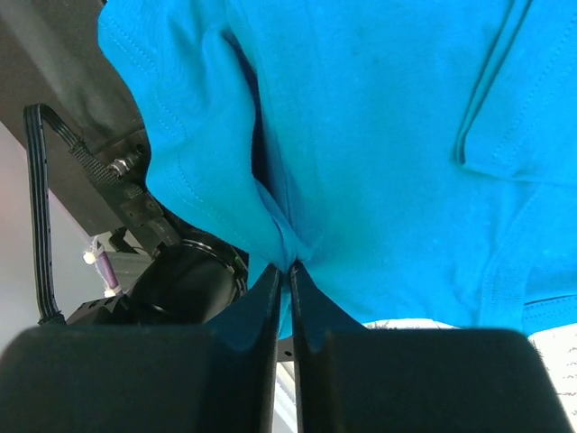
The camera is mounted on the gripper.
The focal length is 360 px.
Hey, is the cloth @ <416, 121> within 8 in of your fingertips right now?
Yep
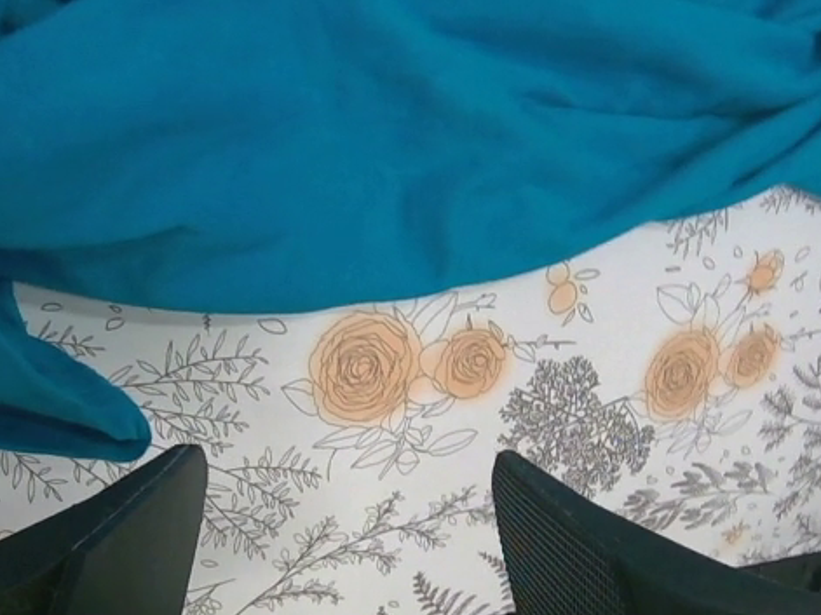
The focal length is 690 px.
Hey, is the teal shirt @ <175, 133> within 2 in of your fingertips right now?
Nope
